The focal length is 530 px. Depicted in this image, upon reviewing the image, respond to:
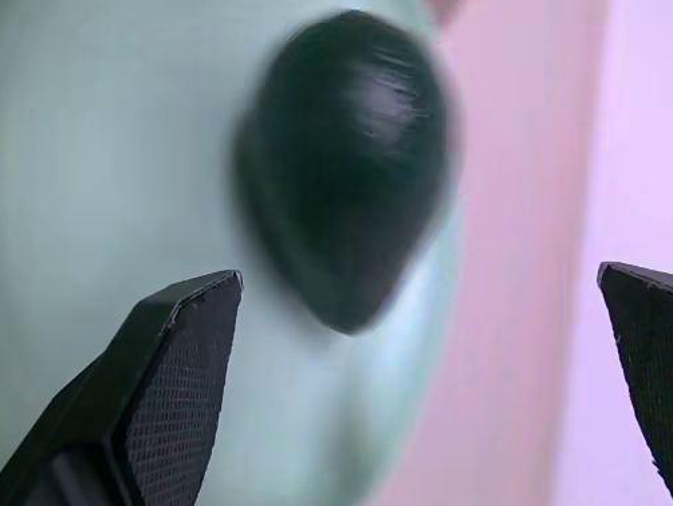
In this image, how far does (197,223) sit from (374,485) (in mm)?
127

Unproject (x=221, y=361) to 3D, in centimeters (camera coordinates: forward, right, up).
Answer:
(9.3, -2.0, -1.9)

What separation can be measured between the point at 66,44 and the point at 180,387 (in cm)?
8.2

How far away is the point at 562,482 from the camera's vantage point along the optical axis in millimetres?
483

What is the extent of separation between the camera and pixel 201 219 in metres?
0.14

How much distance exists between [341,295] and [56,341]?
6.6 cm

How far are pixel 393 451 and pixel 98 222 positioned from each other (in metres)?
0.15

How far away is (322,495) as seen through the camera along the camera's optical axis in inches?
6.79

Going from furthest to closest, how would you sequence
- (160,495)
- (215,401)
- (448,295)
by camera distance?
(448,295), (215,401), (160,495)

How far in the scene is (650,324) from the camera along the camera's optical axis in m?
0.08

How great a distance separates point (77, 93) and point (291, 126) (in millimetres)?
46

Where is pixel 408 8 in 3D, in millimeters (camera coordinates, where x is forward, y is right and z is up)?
(222, 30, 103)

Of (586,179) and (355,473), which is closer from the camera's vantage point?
(355,473)

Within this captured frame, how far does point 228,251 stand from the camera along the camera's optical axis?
0.485 ft

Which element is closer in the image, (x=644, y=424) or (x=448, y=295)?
(x=644, y=424)

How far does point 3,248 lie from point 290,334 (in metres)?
0.08

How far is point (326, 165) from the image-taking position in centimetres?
12.0

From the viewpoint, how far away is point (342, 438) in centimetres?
17.8

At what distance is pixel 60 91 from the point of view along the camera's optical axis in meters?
0.11

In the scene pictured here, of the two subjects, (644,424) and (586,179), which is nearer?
(644,424)

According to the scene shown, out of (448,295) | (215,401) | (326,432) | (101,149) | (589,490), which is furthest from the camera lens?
(589,490)

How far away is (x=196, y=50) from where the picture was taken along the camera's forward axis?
142 mm

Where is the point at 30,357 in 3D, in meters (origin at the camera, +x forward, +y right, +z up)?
(0.103, -0.058, -0.020)
